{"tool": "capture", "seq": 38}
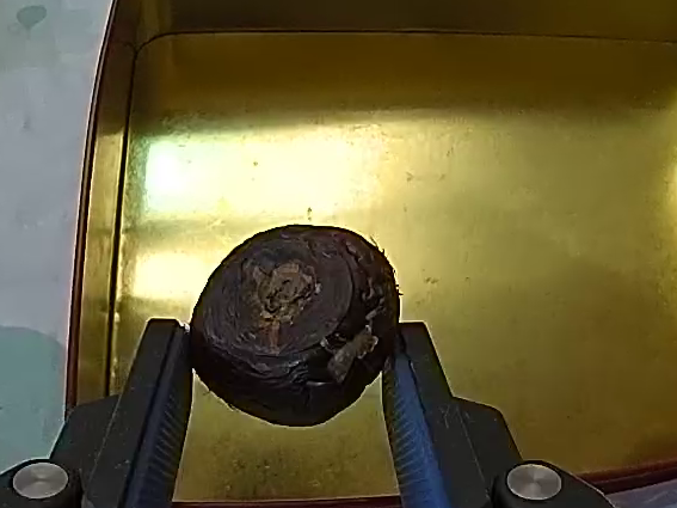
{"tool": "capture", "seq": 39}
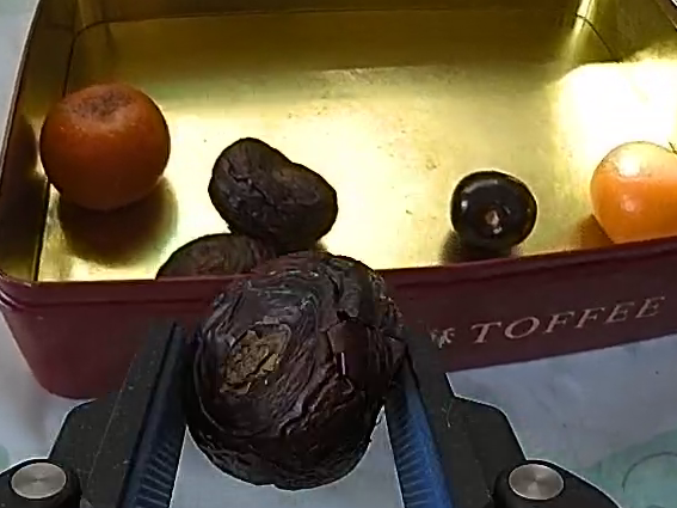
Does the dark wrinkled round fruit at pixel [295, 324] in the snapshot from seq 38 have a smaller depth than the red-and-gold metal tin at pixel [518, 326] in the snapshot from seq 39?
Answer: yes
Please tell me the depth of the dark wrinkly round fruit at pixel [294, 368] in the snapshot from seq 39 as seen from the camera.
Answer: 4.0 inches
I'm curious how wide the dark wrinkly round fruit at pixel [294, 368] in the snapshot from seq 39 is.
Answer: 1.2 inches
